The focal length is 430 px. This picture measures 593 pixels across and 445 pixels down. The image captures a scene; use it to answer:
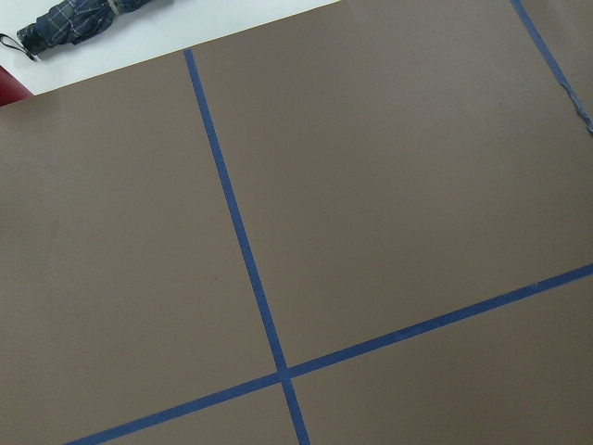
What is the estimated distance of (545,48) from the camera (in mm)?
505

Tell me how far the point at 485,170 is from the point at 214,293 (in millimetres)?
319

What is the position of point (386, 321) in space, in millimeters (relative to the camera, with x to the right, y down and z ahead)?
(89, 96, 430)

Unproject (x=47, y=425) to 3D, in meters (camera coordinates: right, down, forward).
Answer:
(-0.243, 0.196, 0.417)

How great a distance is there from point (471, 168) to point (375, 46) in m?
0.18

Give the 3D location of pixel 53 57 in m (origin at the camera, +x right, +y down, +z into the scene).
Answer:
(-0.374, -0.258, 0.659)

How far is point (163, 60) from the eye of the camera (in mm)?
527

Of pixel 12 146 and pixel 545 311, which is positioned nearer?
pixel 545 311

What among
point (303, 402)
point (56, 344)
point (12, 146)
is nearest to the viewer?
point (303, 402)

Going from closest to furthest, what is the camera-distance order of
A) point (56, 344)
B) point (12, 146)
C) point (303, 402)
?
point (303, 402), point (56, 344), point (12, 146)

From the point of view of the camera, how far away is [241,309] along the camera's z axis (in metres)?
0.44

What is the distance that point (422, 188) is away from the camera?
0.47m

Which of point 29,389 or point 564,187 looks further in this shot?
point 564,187

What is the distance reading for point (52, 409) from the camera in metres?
0.42

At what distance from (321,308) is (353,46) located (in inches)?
12.30

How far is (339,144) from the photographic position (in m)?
0.48

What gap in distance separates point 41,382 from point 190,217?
0.724 feet

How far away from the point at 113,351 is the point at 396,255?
304 millimetres

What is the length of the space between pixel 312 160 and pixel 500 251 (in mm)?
219

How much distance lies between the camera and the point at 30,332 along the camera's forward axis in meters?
0.44

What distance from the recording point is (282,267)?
0.45 m

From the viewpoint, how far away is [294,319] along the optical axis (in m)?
0.43

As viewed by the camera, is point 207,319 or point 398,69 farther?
point 398,69
